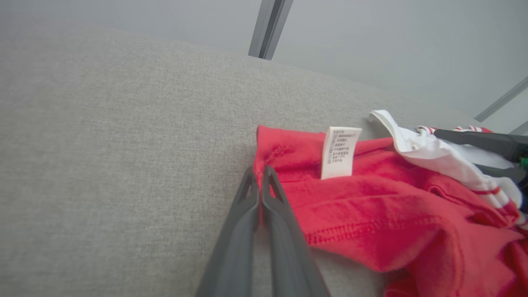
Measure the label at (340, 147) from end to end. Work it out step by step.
Real size ~ 3.1 cm
Edges: (335, 177), (344, 127)
Apparent size = sqrt((344 - 335)**2 + (177 - 127)**2) = 51 px
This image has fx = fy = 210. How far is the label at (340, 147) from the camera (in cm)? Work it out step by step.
Depth = focal length * real size / apparent size = 210 * 3.1 / 51 = 12.8 cm
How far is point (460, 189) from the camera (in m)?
0.138
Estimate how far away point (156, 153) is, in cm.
12.4
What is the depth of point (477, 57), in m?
0.647
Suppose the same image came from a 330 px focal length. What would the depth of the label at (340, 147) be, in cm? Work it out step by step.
Depth = focal length * real size / apparent size = 330 * 3.1 / 51 = 20.1 cm
